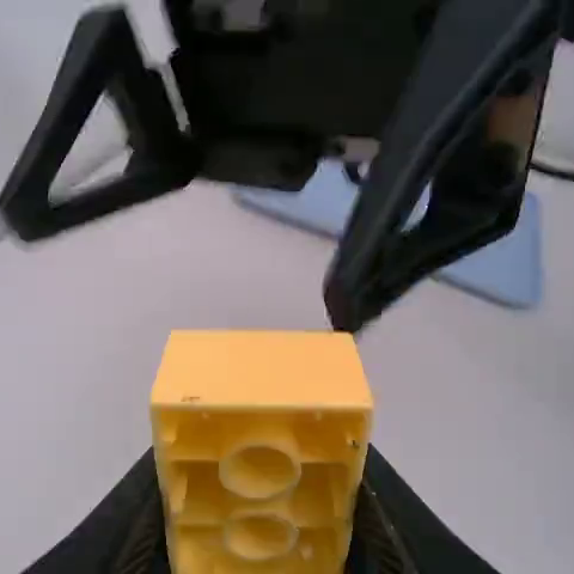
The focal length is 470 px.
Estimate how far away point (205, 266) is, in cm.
47.9
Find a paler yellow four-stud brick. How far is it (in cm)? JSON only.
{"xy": [262, 413], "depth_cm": 6.7}
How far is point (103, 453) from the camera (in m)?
0.336
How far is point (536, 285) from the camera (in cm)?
52.6
